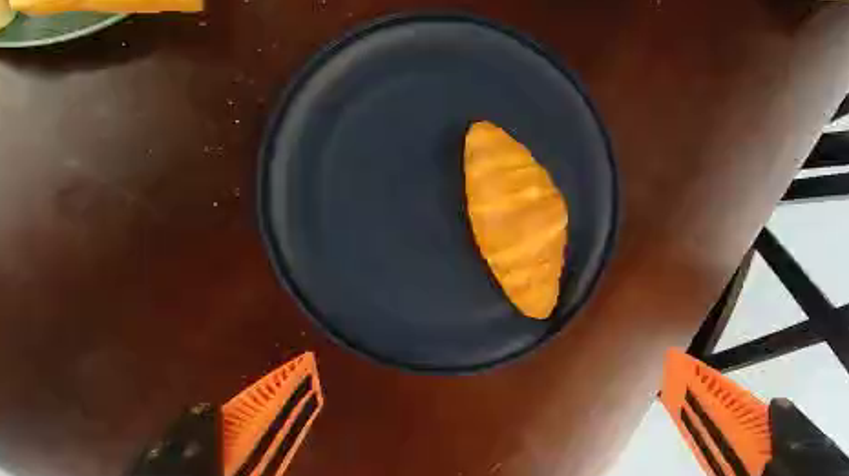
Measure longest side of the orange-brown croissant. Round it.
12 cm
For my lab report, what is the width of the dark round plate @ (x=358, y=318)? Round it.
26 cm
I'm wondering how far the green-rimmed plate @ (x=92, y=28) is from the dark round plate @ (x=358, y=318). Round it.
25 cm
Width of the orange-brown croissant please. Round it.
7 cm
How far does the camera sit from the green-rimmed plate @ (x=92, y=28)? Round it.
27 cm
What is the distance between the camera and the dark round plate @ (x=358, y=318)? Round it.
32 cm
